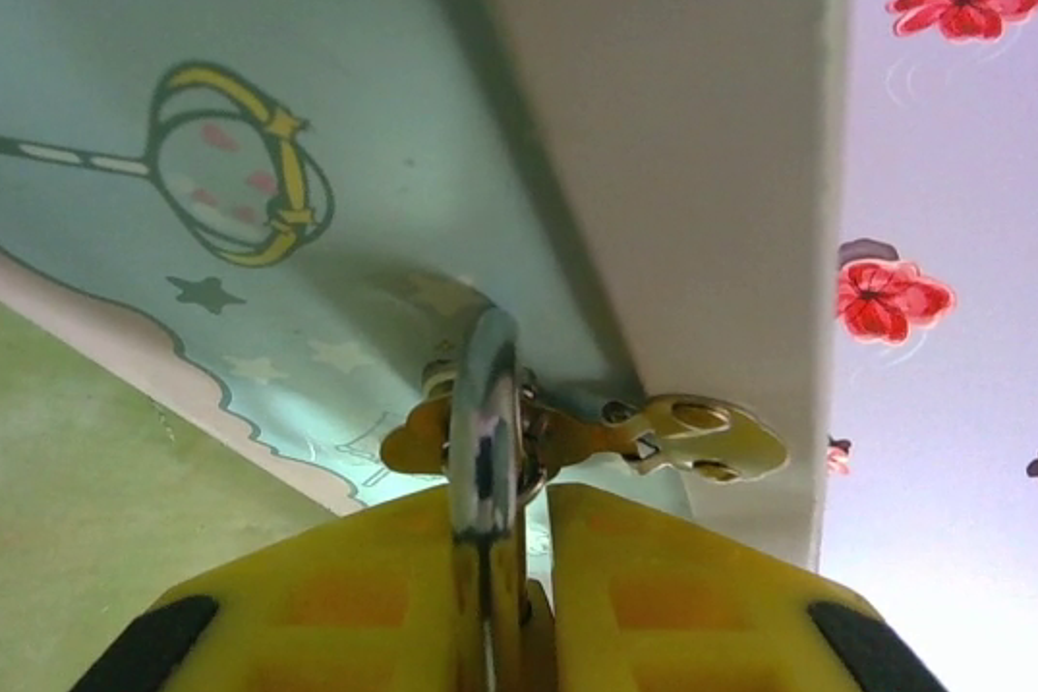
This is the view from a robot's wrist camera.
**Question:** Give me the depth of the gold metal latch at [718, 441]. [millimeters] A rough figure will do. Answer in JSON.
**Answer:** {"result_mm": 85}

